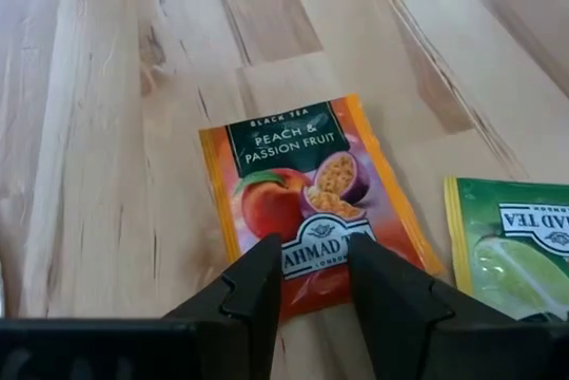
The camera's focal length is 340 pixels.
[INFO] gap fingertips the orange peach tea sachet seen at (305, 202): 0.023 m
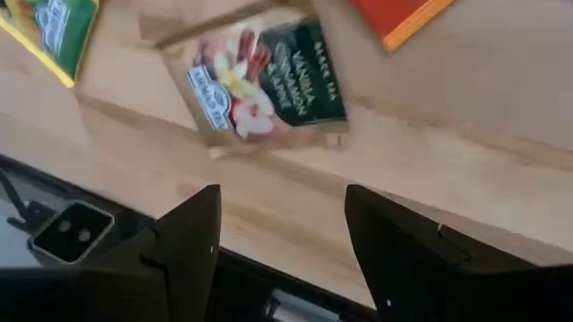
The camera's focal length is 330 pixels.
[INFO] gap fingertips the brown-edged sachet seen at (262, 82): 0.056 m
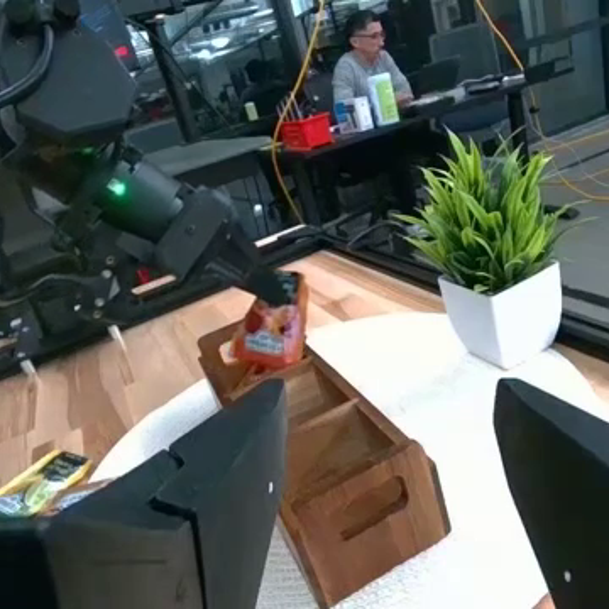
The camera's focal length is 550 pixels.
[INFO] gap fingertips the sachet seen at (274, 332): 0.312 m
